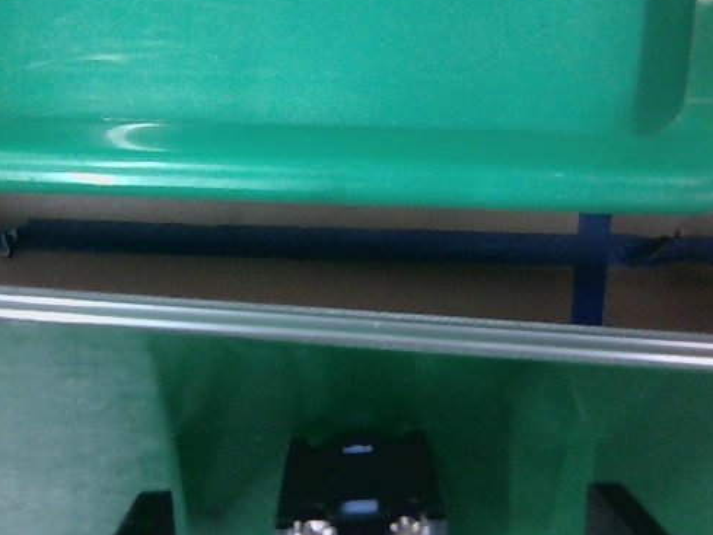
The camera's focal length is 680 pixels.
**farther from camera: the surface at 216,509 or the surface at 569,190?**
the surface at 569,190

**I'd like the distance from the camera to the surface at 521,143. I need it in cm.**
19.2 cm

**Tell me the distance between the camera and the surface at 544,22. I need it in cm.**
19.4 cm

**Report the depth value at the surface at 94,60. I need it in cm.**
19.3 cm

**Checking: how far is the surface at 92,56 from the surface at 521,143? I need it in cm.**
12.5 cm

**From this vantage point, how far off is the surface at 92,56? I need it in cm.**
19.3 cm

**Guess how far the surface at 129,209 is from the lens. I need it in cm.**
20.4 cm

